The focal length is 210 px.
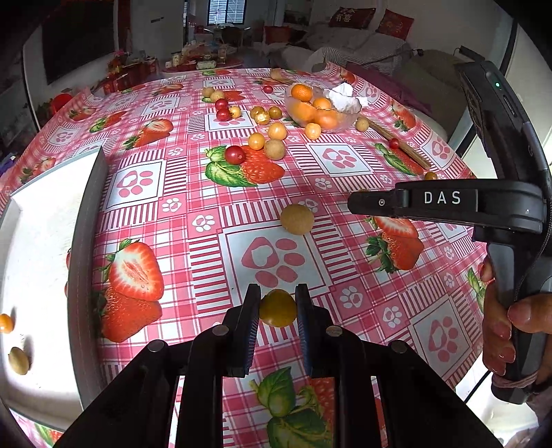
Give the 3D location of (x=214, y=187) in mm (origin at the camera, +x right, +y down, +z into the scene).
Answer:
(-63, -48, 200)

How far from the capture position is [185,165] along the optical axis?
21.7 cm

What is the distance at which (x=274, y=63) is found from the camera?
2.274 m

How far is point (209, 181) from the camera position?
0.204 metres

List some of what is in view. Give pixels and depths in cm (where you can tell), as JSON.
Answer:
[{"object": "tan fruit", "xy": [18, 360]}, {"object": "tan longan", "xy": [297, 219], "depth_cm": 16.7}, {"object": "orange berry", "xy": [6, 323]}, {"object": "white tray", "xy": [38, 262]}, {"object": "yellow berry", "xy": [278, 307], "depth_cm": 11.0}]

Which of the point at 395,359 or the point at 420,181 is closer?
the point at 395,359

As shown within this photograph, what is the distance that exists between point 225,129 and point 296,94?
0.424 feet

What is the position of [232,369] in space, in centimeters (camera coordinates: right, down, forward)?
(-1.7, 4.9, 6.6)

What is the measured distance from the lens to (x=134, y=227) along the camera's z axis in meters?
0.162

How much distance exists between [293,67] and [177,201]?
2.184m

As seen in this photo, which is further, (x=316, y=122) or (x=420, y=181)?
(x=316, y=122)

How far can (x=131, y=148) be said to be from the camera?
0.754ft

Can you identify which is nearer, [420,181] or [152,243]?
[420,181]

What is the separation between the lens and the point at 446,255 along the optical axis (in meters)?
0.192

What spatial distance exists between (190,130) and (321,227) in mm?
229

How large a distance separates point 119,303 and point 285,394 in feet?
0.448

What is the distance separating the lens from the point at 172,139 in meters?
0.245

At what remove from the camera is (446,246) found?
0.200 meters
